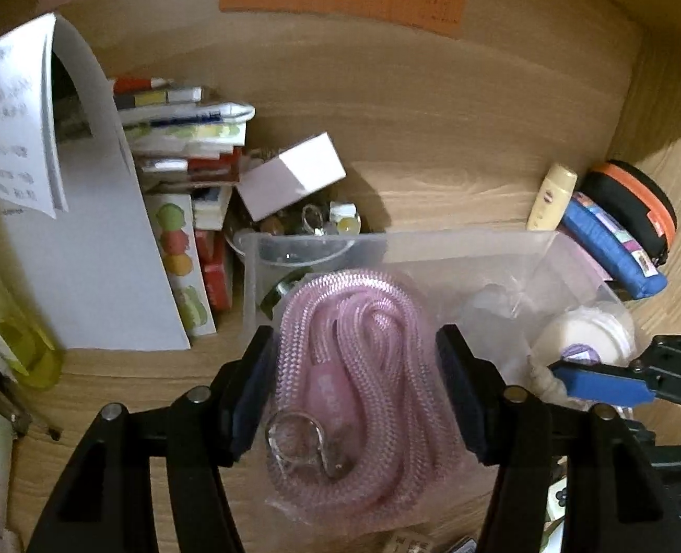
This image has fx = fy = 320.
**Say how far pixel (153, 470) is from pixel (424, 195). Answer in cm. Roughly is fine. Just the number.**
34

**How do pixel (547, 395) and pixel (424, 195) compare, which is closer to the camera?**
pixel (547, 395)

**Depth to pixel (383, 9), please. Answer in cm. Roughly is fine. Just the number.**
19

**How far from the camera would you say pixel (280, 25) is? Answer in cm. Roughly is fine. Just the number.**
19

